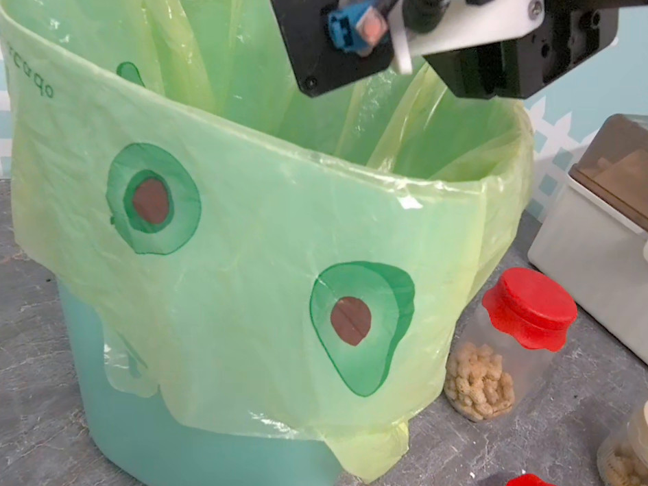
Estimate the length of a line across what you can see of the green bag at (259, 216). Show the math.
True span: about 17.8 cm
Edge pixels: (9, 88), (458, 318)
Span in the image = sqrt((458 - 9)^2 + (318 - 88)^2) = 504 px
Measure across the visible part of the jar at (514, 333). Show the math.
True span: about 13.8 cm
Edge pixels: (467, 417), (547, 277)
Span in the image = sqrt((547 - 467)^2 + (417 - 277)^2) = 161 px
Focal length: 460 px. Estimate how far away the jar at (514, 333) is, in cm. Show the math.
Distance from the camera = focal length * true span / span in the image = 460 * 13.8 / 161 = 39.4 cm
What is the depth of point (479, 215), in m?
0.145
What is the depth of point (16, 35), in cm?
14.6
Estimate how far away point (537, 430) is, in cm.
44.7
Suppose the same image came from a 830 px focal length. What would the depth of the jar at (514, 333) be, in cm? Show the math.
Distance from the camera = focal length * true span / span in the image = 830 * 13.8 / 161 = 71.1 cm
